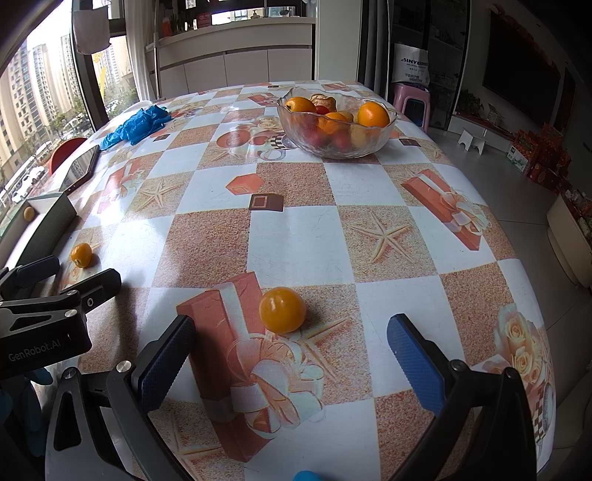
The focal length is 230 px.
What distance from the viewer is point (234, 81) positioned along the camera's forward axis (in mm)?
1178

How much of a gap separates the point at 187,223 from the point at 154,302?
66mm

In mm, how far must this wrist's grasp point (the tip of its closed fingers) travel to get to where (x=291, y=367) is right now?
34

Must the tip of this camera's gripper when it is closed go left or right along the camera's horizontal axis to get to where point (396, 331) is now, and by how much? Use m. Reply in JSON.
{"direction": "right", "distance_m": 0.050}

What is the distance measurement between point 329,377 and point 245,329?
0.162 ft

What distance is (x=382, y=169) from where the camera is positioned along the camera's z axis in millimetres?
202

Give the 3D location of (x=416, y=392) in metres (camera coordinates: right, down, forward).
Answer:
(0.049, 0.055, 0.067)

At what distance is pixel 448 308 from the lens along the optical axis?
113 mm

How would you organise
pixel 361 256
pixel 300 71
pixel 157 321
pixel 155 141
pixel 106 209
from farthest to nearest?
pixel 300 71
pixel 155 141
pixel 106 209
pixel 361 256
pixel 157 321

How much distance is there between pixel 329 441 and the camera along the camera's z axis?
0.252 ft

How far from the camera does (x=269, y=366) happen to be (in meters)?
0.101

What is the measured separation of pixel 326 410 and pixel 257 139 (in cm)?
26.3

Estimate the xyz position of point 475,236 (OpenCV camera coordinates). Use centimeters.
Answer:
(15.4, -1.4, 14.3)

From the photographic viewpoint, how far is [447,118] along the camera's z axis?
1494 mm

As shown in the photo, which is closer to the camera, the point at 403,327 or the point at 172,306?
the point at 403,327

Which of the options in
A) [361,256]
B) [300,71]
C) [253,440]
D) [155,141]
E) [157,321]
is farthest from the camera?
[300,71]

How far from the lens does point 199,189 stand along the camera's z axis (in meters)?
0.183

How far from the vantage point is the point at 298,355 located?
0.342ft

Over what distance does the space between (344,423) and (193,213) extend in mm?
170

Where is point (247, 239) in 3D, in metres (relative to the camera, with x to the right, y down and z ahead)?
(-0.029, -0.009, 0.149)

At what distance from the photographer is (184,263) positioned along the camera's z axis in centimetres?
13.6

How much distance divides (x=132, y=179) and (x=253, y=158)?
14.7 cm

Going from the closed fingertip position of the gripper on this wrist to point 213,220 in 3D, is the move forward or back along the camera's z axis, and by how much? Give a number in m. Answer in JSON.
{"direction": "forward", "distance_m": 0.030}

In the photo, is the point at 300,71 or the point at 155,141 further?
the point at 300,71

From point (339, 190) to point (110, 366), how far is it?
0.688 ft

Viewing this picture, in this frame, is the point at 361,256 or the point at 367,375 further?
the point at 361,256

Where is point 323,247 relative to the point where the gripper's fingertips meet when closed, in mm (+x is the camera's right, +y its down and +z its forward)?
(20, -40, 15)
